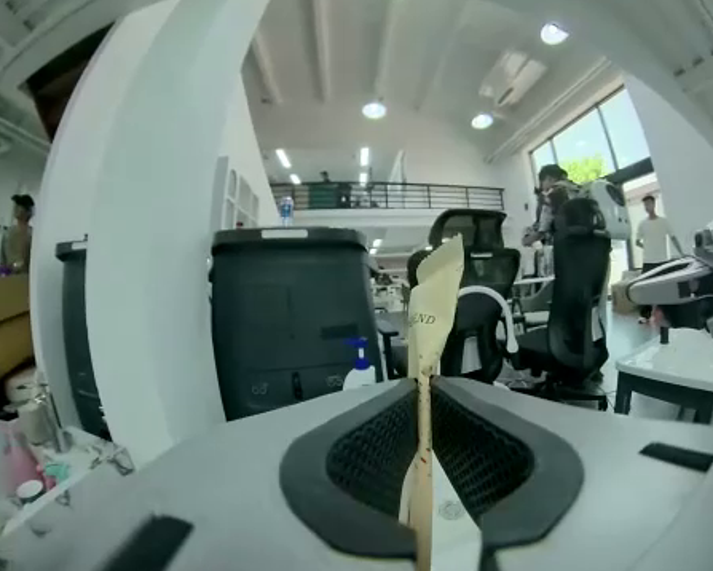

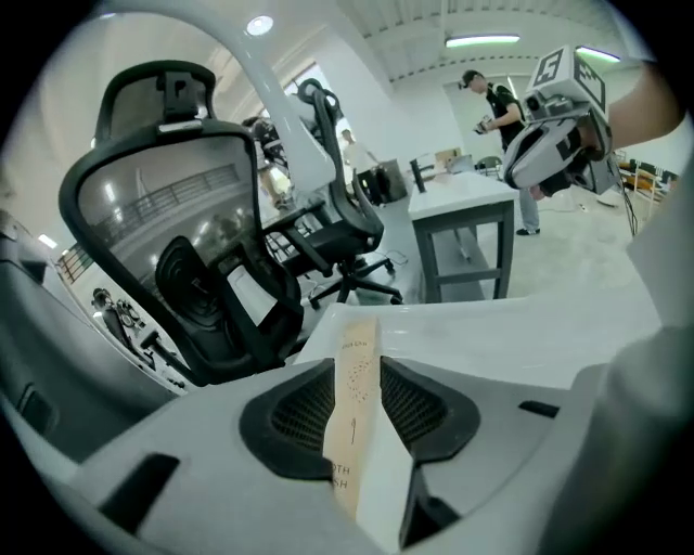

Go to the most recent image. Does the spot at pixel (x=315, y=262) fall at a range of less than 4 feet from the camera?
yes
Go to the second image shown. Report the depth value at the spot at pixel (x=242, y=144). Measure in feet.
Somewhere near 1 foot.
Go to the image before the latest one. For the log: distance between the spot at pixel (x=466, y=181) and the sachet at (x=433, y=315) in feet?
I'd say 22 feet.
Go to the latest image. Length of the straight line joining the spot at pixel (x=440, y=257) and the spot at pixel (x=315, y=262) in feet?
Around 2 feet.
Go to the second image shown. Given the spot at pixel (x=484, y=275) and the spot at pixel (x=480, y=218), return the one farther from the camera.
The more distant is the spot at pixel (x=484, y=275).
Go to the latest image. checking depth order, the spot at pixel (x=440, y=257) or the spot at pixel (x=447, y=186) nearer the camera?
The spot at pixel (x=447, y=186) is the nearer one.
